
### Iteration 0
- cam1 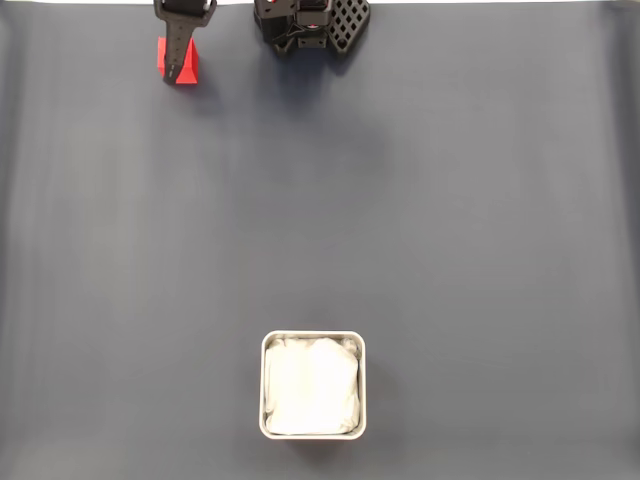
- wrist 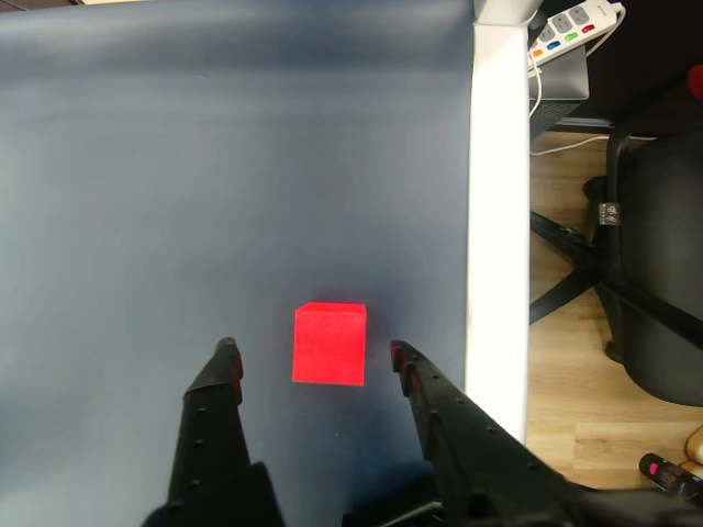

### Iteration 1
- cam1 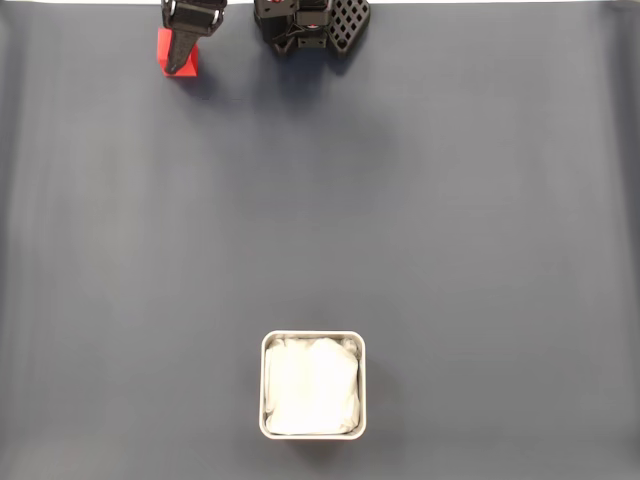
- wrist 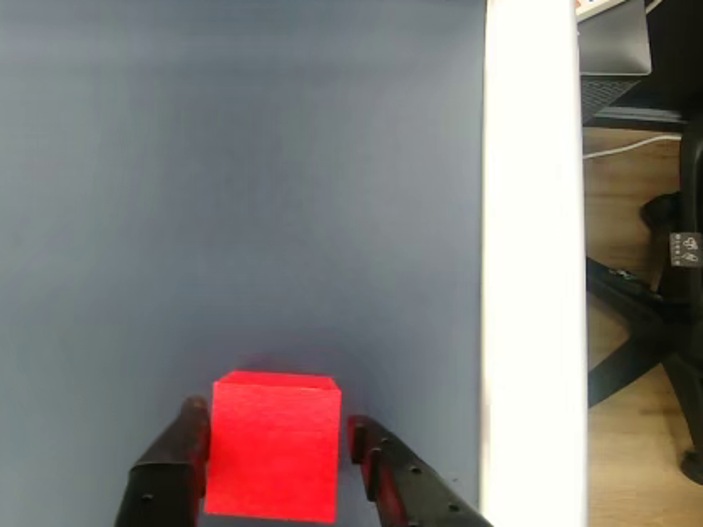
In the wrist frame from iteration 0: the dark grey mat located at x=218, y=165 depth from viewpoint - 7.8 inches.
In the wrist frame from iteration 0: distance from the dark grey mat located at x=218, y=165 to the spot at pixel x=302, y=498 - 9.7 inches.
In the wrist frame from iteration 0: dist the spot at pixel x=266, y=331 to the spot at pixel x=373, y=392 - 3.4 inches.
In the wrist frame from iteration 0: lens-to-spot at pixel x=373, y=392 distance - 7.4 inches.
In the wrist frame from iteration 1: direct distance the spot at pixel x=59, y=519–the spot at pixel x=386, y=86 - 8.8 inches.
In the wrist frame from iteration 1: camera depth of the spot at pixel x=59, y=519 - 5.5 inches.
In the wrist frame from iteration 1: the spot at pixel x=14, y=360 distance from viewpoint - 5.7 inches.
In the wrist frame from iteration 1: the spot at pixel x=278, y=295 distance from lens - 6.6 inches.
